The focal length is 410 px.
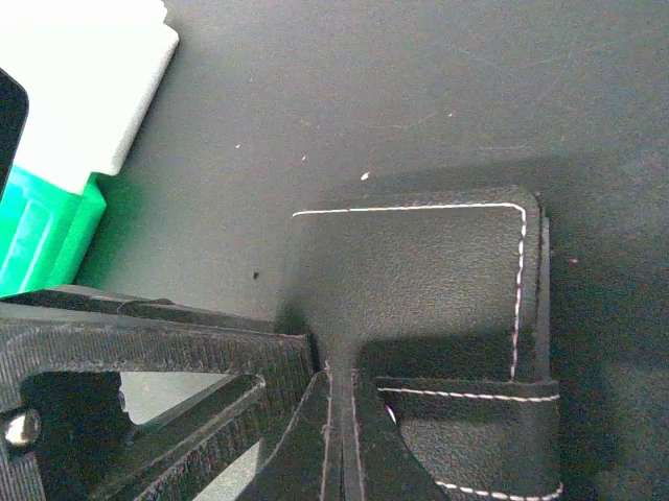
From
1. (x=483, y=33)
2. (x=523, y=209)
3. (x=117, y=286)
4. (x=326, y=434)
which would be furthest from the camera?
(x=117, y=286)

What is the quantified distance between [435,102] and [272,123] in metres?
0.07

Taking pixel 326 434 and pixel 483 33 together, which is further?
pixel 483 33

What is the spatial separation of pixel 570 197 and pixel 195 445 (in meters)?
0.10

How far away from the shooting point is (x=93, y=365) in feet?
0.27

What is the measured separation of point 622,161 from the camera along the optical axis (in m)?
0.08

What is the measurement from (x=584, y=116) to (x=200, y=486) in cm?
12.2

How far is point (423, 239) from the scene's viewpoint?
0.315 ft

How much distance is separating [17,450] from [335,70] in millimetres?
139

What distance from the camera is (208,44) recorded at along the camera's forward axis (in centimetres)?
21.7

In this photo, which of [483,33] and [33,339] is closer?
[33,339]

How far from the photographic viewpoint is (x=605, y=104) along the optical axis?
3.43 inches

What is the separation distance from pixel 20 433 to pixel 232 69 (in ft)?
0.56

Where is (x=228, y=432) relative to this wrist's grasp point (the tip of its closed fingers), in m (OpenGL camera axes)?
(-0.028, -0.011, -0.003)

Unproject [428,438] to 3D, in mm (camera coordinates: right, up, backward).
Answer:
(20, -38, -82)

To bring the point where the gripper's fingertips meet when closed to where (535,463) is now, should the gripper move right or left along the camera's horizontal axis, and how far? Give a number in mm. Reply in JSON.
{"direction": "right", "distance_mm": 33}

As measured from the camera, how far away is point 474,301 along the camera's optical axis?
0.277ft

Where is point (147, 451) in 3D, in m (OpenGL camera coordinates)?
(-0.044, -0.048, -0.097)

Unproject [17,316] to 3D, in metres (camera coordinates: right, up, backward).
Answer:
(-0.061, -0.013, -0.079)

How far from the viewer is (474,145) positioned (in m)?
0.11

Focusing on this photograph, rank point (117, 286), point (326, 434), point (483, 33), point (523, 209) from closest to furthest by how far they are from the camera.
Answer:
1. point (326, 434)
2. point (523, 209)
3. point (483, 33)
4. point (117, 286)

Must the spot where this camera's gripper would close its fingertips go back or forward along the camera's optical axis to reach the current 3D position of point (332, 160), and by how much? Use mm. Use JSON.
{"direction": "forward", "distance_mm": 43}

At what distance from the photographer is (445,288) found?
9.0 cm

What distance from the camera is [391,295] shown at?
98 mm

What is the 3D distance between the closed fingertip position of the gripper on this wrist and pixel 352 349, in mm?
11

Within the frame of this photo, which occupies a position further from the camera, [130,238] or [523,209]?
[130,238]

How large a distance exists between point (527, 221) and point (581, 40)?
0.154 ft
